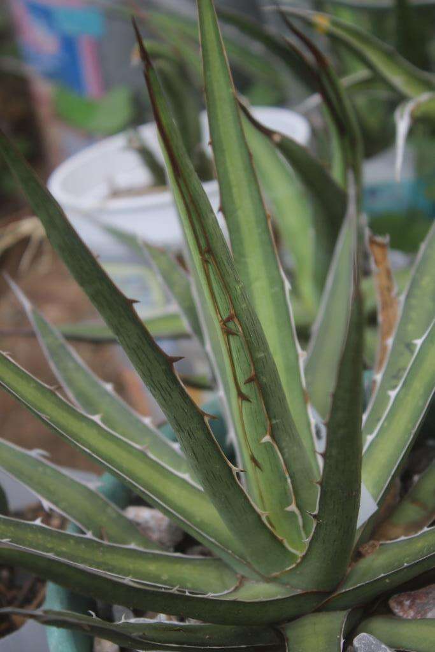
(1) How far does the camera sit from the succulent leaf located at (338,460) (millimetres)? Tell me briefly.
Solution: The succulent leaf located at (338,460) sits about 447 millimeters away.
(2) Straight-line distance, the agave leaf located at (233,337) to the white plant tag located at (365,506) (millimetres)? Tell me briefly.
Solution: approx 114 millimeters
